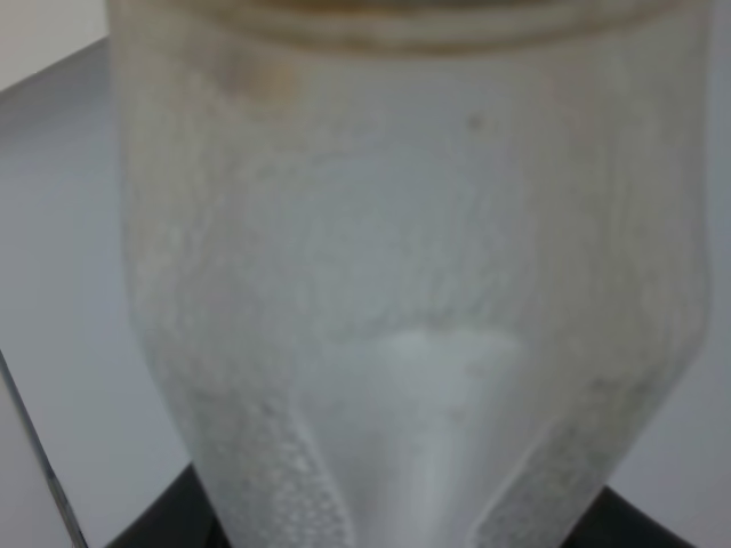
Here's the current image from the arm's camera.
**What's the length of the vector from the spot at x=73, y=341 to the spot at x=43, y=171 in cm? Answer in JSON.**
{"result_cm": 7.9}

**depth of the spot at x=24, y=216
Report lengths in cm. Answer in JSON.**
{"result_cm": 32.1}

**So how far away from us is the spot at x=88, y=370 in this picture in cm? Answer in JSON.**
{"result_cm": 31.2}

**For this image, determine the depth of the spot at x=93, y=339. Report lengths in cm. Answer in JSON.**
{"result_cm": 31.5}

